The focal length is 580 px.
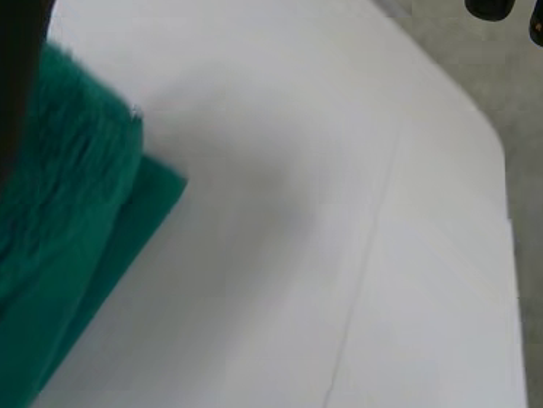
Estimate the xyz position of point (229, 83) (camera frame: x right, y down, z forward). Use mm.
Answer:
(-22, -63, 298)

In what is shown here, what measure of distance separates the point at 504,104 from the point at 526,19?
0.090 meters

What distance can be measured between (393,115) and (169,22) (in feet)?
0.625

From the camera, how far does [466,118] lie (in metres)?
0.533

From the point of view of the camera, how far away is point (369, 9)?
1.747 feet

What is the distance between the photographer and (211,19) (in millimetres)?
323

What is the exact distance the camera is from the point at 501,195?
0.475m

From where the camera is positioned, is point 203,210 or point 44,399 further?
point 203,210

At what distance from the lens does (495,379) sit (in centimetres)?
30.5

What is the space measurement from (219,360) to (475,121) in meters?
0.433

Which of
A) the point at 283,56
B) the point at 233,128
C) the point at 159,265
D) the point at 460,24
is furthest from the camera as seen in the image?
the point at 460,24

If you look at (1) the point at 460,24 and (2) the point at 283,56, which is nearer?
(2) the point at 283,56

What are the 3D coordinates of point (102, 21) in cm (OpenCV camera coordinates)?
(-7.6, -8.3, 26.1)

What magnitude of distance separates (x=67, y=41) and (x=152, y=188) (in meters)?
0.075

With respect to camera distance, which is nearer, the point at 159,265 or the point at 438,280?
the point at 159,265

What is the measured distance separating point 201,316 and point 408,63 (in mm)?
383

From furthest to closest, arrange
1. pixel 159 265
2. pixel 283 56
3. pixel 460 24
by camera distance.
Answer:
pixel 460 24 → pixel 283 56 → pixel 159 265

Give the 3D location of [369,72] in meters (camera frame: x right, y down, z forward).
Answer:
(0.076, -0.102, 0.437)

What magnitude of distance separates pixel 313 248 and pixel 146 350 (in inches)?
4.09

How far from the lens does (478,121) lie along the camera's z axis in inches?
21.76

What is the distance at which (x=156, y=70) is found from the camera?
10.46 inches

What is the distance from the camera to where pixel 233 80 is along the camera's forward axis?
0.301 metres

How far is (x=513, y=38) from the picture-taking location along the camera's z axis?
53.5 cm
